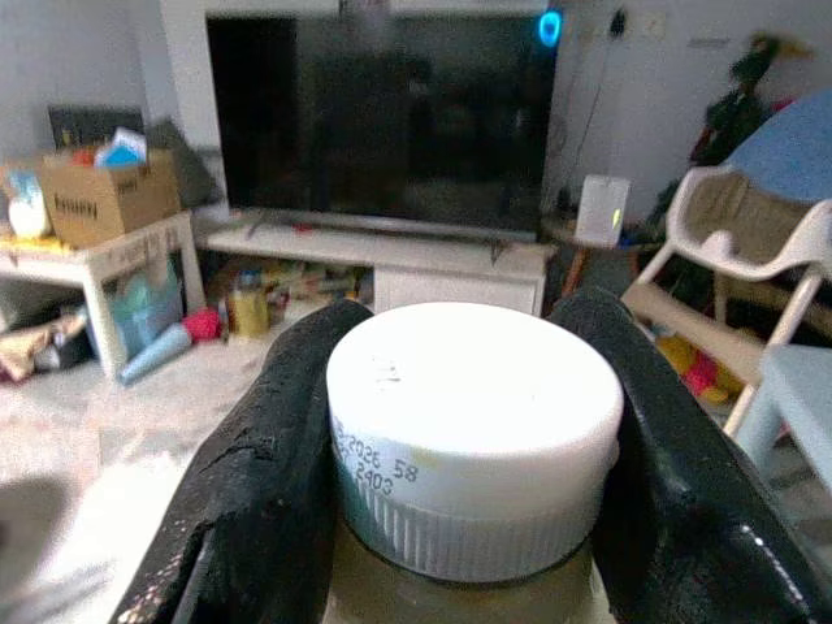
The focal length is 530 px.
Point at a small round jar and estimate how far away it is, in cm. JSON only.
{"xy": [475, 436], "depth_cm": 5.6}
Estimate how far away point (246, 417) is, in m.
0.064
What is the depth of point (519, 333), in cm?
7.2
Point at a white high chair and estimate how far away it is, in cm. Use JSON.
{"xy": [749, 255], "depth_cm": 108.0}
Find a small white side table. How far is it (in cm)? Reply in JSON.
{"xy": [91, 280], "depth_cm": 136.3}
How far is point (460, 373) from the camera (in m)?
0.064
